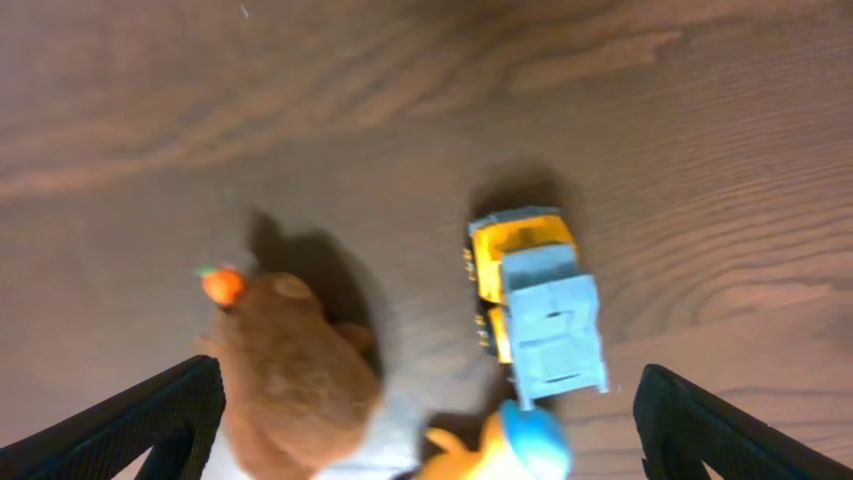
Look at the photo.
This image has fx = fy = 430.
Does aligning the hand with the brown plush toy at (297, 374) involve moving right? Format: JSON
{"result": false}
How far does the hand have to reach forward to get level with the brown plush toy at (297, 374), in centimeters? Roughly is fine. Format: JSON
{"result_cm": 10}
